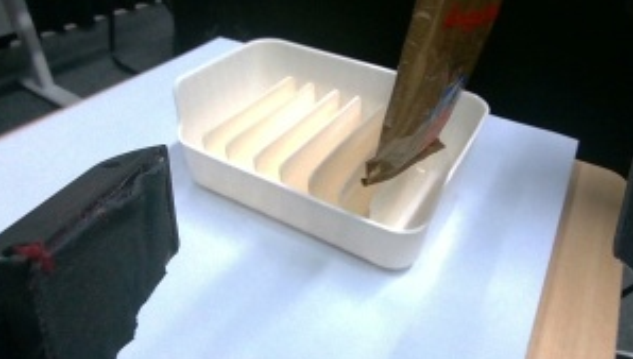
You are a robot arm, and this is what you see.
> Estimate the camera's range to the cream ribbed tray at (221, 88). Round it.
42 centimeters
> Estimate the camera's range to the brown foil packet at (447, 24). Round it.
22 centimeters
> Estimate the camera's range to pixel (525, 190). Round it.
42 centimeters
